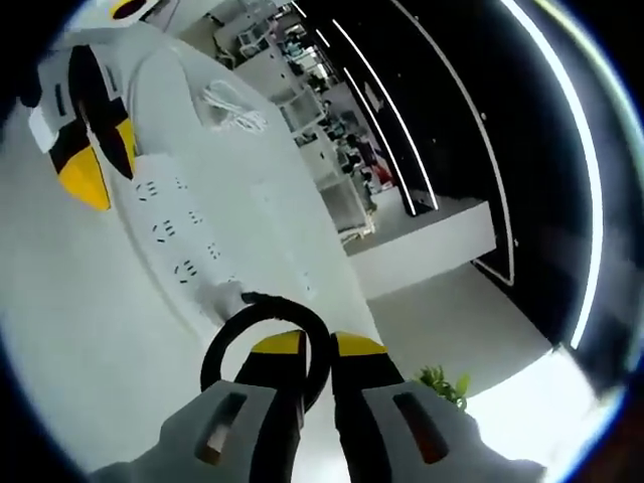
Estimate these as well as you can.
Prompt: What depth does the camera see the spot at pixel <468, 251> at?
Response: 2.17 m

Prompt: Can you tell how far the spot at pixel <465, 96> is from the camera?
Response: 1.62 m

Prompt: distance camera the spot at pixel <323, 225>
Response: 0.85 m

Prompt: farther from camera: the spot at pixel <389, 279> or the spot at pixel <208, 224>?
Response: the spot at pixel <389, 279>

